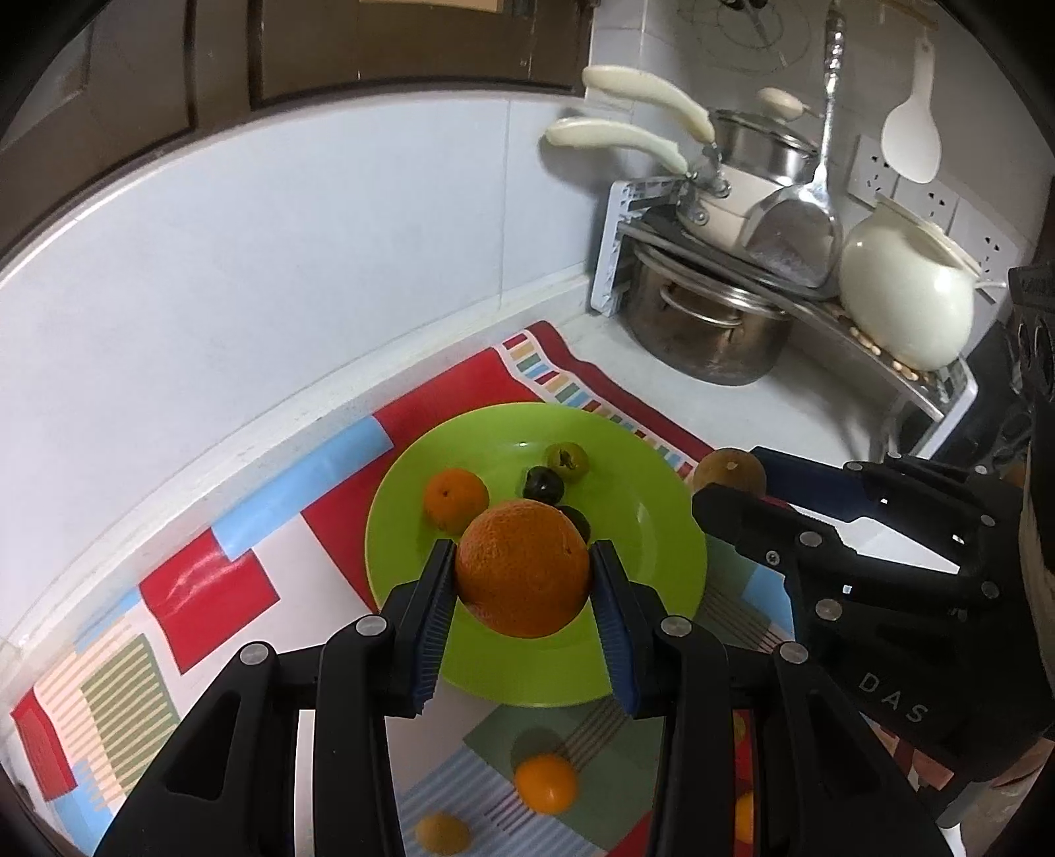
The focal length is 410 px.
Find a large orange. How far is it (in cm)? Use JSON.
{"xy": [521, 569], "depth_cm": 9.4}
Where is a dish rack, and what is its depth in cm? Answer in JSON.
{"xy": [829, 320], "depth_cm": 27.3}
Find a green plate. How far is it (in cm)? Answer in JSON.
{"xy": [632, 498], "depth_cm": 28.2}
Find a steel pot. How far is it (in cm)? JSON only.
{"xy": [734, 343], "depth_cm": 34.7}
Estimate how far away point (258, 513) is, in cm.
24.5
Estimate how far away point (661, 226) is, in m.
0.345
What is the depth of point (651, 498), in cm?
27.7
